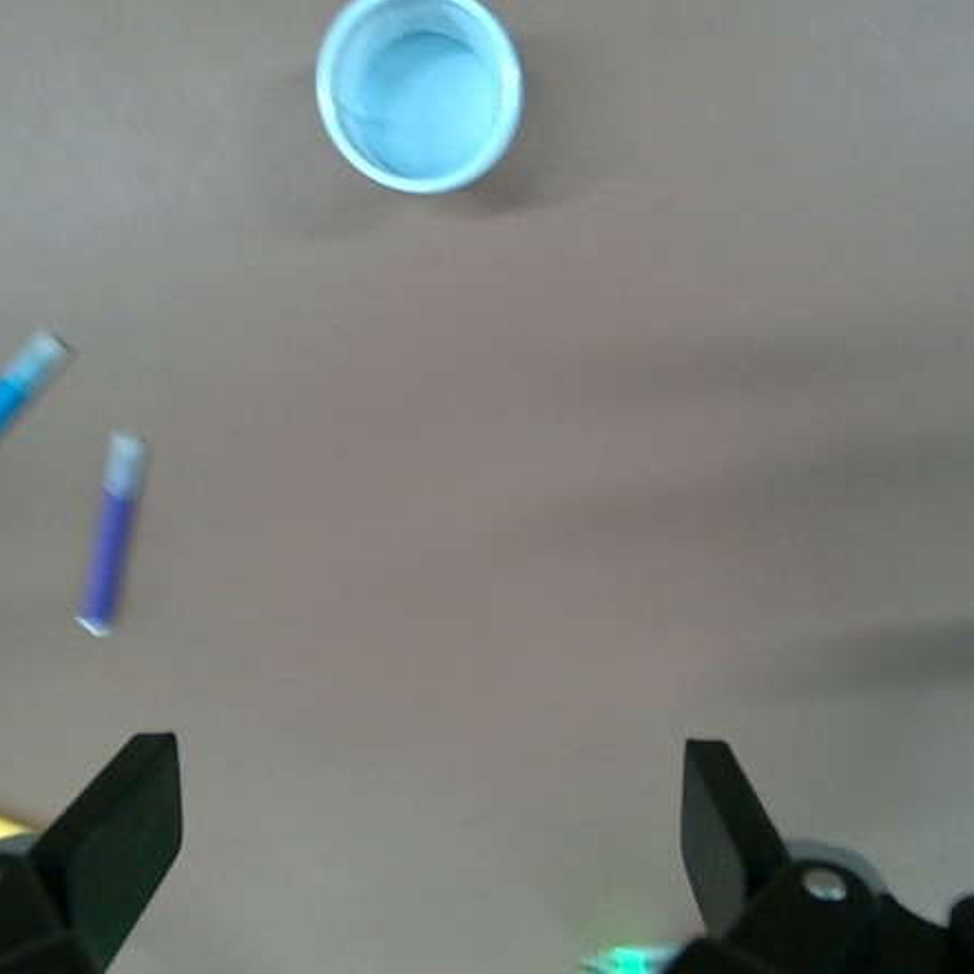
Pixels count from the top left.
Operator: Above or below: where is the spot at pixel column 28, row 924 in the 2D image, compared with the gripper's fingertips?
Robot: Below.
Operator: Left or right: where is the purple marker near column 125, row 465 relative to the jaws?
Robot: Left.
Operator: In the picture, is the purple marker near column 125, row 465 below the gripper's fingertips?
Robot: No.
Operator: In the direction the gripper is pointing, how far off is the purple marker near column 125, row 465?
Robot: 0.368m.
